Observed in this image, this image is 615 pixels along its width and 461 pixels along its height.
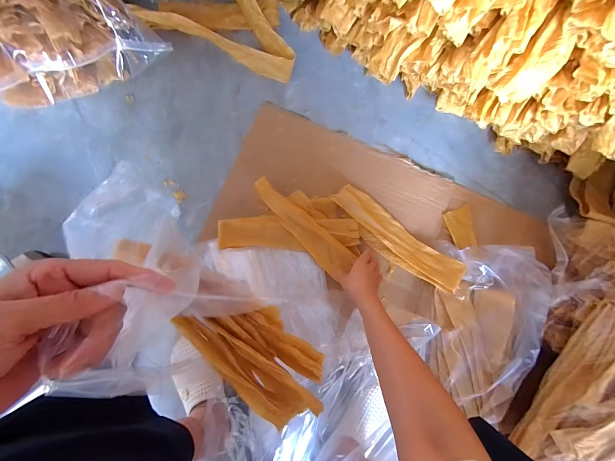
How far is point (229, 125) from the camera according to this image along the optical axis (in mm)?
662

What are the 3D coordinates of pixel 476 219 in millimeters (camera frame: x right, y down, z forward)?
(424, -27, 674)

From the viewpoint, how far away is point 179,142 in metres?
0.65

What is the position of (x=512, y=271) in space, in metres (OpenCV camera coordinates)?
(0.445, 0.089, 0.581)

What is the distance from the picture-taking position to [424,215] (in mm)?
663

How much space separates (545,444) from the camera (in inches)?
18.79

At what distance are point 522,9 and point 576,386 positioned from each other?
65.8 centimetres

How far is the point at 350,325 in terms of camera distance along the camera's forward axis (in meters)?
0.50

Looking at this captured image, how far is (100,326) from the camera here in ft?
0.56

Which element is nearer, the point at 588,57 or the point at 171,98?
the point at 588,57

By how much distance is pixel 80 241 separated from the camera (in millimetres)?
361

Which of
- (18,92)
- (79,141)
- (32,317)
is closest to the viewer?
(32,317)

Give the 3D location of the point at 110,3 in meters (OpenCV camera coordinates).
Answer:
(-0.414, -0.478, 0.564)

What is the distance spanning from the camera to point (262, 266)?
60.5 cm

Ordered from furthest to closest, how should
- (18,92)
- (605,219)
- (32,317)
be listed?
(605,219)
(18,92)
(32,317)

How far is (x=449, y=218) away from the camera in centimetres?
66.0

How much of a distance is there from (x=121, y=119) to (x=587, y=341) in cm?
108.1

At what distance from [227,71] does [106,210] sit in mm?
463

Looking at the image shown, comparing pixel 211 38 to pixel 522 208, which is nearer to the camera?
pixel 211 38

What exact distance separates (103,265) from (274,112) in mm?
555

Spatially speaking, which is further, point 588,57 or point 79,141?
point 79,141

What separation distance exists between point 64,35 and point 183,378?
2.291 ft

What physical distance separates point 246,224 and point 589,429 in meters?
0.72
